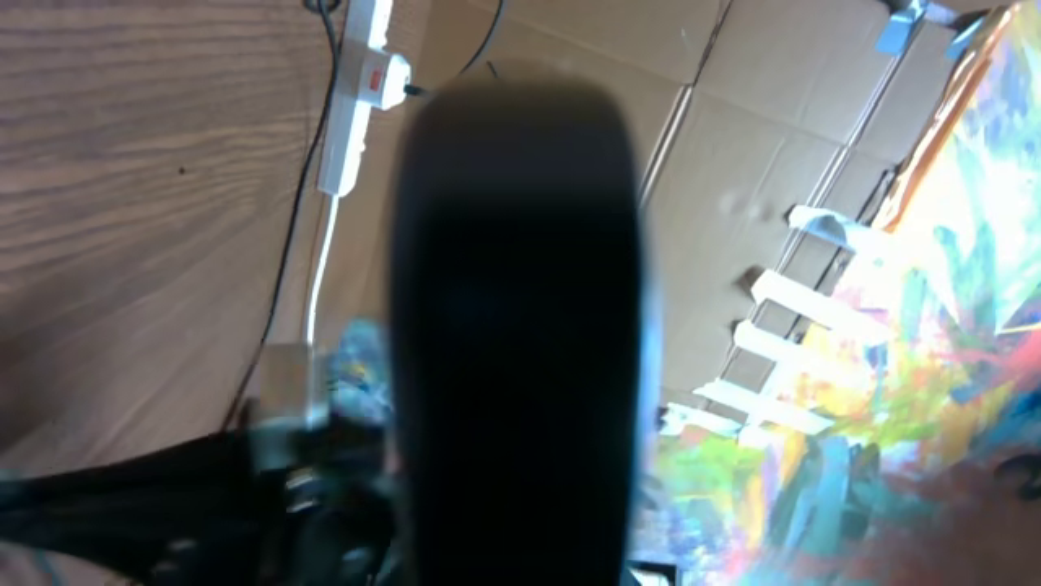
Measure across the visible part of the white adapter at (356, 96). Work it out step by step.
Actual span ~ 5.9 cm
Opposite edges: (334, 93), (396, 104)
Span in pixels = sqrt((396 - 334)**2 + (104 - 93)**2) = 63 px
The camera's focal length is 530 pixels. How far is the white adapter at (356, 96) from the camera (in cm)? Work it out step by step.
Distance = focal length * actual span / span in pixels = 530 * 5.9 / 63 = 49.6 cm
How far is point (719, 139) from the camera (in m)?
0.937
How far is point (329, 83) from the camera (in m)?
0.481
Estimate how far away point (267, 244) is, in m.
0.452
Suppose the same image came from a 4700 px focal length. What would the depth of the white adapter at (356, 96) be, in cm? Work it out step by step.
Distance = focal length * actual span / span in pixels = 4700 * 5.9 / 63 = 440.2 cm
